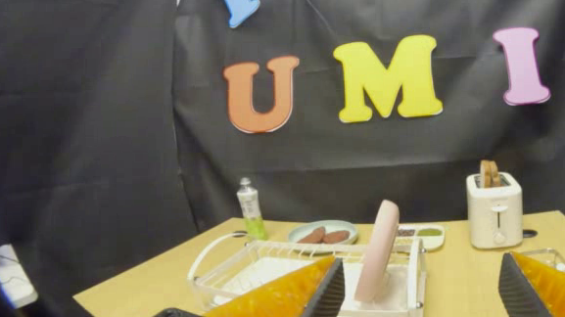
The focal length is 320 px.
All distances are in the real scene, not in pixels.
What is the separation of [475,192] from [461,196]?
33.5cm

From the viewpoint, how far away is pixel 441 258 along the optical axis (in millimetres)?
584

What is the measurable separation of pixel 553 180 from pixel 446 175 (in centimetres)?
37.4

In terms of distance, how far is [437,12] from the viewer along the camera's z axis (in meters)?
0.867

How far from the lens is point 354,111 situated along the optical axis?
39.88 inches

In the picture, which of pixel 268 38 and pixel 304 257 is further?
pixel 268 38

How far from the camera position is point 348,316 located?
394mm

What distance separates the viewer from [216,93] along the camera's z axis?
4.045ft

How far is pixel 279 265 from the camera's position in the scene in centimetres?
67.6

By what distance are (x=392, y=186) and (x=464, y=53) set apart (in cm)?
56.3

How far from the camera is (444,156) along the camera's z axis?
2.924 ft

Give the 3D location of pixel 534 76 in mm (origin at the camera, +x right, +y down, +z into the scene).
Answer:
(769, -304, 728)

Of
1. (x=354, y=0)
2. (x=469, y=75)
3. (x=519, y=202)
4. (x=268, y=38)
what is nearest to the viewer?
(x=519, y=202)

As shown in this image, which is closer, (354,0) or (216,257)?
(216,257)

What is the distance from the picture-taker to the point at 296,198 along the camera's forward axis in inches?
44.40

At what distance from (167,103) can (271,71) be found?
0.470m

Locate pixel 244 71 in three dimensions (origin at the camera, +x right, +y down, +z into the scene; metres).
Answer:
(-0.167, -0.363, 1.171)

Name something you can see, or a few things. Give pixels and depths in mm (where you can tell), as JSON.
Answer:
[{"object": "white toaster", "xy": [494, 211], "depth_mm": 547}, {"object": "dish rack", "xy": [387, 289]}, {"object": "small white tray", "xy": [423, 234]}, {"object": "small clear container", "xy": [547, 258]}]
